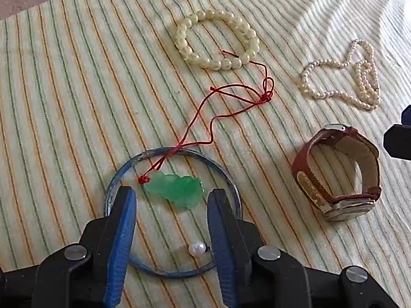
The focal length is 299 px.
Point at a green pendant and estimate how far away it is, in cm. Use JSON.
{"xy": [175, 189], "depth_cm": 15.2}
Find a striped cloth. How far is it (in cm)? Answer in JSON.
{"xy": [23, 87], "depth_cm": 17.2}
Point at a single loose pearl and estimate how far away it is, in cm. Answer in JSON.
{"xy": [195, 249], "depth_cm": 13.8}
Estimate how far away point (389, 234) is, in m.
0.149
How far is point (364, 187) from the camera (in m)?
0.157
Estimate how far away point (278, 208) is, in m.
0.153
